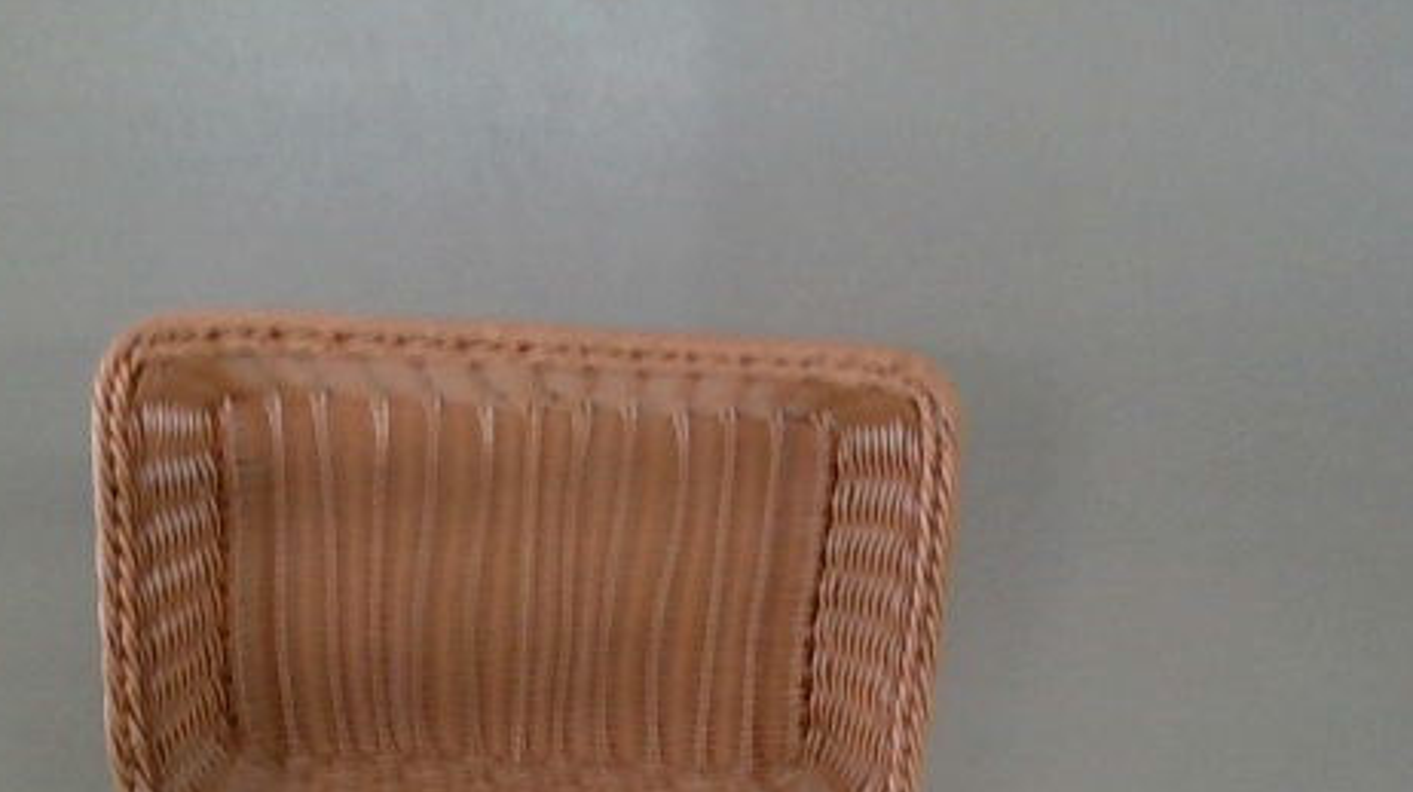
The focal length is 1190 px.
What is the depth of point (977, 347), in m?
0.535
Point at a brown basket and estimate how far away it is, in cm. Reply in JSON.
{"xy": [478, 603], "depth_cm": 54.3}
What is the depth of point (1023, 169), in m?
0.517
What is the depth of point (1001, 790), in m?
0.590
